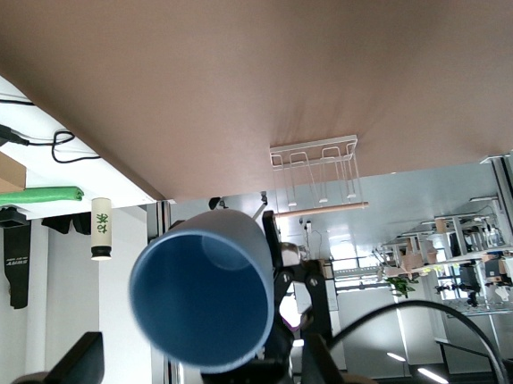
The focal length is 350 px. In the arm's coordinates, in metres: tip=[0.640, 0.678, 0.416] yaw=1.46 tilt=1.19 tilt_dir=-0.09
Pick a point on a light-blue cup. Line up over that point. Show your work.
Light-blue cup: at (202, 279)
Going straight down, the gripper lands at: (206, 341)
Error right in the picture: about -0.003 m
Error up in the picture: about -0.046 m (measured in the arm's xy plane; from this camera angle, the point appears above the landing spot)
Picture right, in the arm's axes = (cos(yaw), sin(yaw)) = (cos(1.46), sin(1.46)) = (0.111, 0.994)
Picture up, in the arm's axes = (-sin(yaw), cos(yaw)) = (-0.994, 0.111)
Move = error right * picture right + error up * picture up = -0.003 * (0.111, 0.994) + (-0.046) * (-0.994, 0.111) = (0.045, -0.008) m
Goal = tip + move = (0.640, 0.678) + (0.045, -0.008) = (0.685, 0.670) m
Distance to move = sqrt(0.045^2 + (-0.008)^2) = 0.046 m
Already lined up (within 0.02 m)? 0.046 >= 0.02, so no
